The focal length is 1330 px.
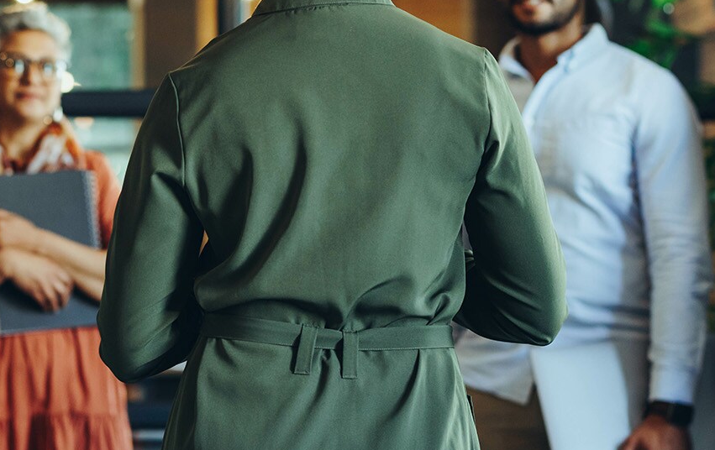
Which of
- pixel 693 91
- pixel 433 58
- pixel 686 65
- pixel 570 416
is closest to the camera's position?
pixel 433 58

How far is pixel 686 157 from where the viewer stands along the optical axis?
2315mm

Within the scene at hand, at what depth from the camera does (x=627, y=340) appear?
2314 millimetres

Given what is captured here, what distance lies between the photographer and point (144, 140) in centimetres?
127

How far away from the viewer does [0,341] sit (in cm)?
229

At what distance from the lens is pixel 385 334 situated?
129 centimetres

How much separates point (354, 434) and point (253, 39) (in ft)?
1.28

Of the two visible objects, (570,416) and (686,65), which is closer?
(570,416)

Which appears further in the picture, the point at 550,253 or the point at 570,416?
the point at 570,416

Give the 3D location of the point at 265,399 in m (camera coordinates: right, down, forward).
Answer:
(-0.09, 0.16, 1.27)

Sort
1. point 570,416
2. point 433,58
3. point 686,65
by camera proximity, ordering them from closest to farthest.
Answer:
point 433,58 → point 570,416 → point 686,65

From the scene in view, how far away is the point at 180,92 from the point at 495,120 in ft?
0.99

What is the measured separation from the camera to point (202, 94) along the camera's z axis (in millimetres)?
1246

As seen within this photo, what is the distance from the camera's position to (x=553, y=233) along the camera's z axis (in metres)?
1.36

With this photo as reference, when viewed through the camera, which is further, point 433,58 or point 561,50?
point 561,50

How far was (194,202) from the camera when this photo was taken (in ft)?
4.16

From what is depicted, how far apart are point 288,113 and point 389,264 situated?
0.17m

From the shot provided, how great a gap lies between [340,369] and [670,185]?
3.83ft

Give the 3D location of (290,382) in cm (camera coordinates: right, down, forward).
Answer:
(-6, 15, 127)

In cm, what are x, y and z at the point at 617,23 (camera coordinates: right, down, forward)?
(87, -67, 440)

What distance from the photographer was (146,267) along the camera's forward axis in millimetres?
1282

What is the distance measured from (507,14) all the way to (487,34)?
1.34m

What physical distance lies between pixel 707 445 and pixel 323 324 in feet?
4.16
